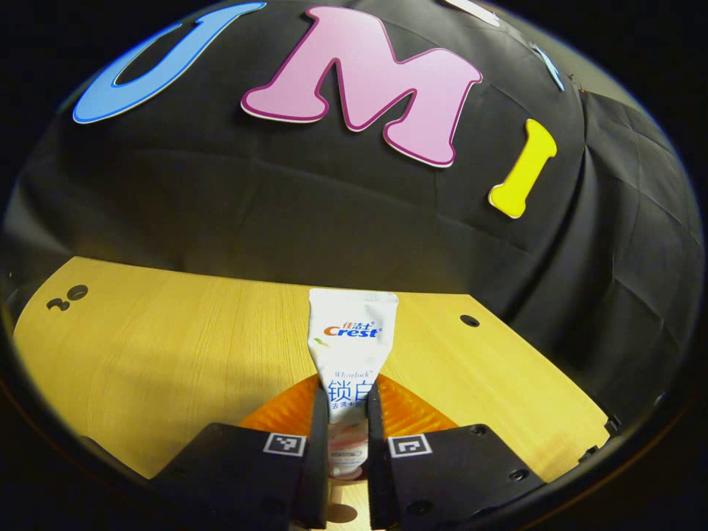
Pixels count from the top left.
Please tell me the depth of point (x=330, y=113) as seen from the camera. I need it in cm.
about 27.1 centimeters

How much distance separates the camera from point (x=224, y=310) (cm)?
about 33.0 centimeters

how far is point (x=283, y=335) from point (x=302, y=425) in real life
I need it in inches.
about 10.2 inches

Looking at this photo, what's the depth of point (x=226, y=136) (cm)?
about 25.1 centimeters

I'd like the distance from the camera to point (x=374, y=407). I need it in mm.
about 99 millimeters

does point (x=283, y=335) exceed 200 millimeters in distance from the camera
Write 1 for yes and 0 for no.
1

